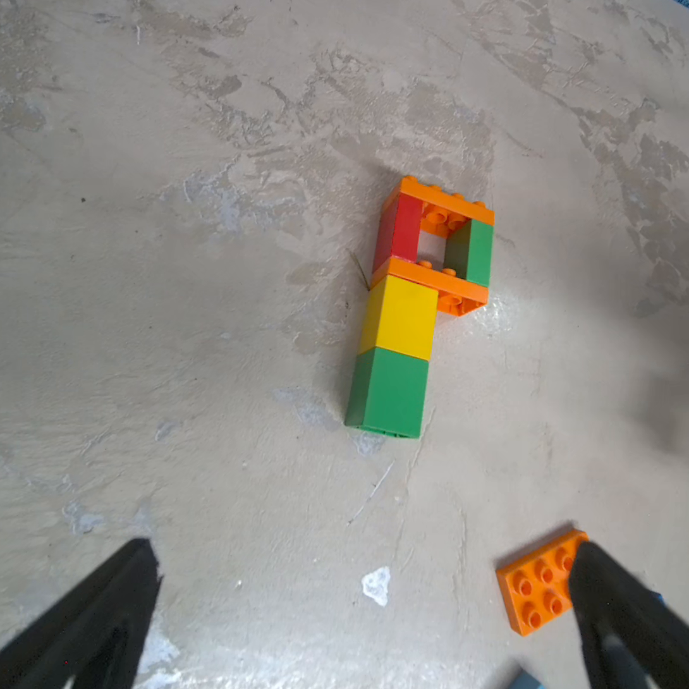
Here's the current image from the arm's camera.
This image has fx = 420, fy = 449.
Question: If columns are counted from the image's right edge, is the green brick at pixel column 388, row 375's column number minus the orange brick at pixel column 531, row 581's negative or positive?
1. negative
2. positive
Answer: 2

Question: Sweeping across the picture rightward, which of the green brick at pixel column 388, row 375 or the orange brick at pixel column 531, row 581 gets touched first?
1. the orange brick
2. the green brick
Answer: 2

